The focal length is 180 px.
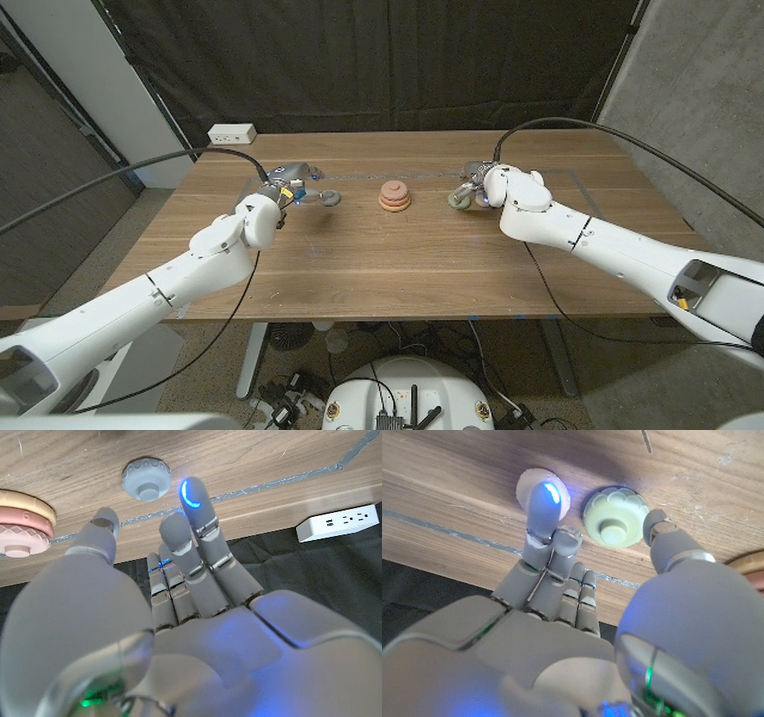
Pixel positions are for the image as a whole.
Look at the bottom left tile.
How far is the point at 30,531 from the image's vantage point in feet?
0.656

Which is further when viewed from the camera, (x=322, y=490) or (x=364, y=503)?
(x=364, y=503)

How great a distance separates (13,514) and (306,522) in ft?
1.931

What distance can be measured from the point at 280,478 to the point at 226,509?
93mm

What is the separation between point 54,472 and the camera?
7.03 inches

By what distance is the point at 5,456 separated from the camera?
5.81 inches

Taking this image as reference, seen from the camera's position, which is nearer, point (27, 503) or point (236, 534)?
point (27, 503)

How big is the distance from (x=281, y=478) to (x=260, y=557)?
0.281 meters

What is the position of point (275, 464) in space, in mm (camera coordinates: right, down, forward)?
(110, -132, 254)

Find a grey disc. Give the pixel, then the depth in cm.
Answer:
(145,478), 19.7 cm

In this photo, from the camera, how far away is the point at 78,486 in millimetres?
205

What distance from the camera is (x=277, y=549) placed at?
0.548 meters

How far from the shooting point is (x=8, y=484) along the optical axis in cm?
17.6

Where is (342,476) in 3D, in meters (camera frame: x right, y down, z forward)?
(0.241, -0.143, 0.324)

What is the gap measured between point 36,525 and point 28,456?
0.083 metres

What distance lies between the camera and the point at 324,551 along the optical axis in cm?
54.1

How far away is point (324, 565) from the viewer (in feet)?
1.765

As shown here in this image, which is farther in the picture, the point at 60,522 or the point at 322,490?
the point at 322,490
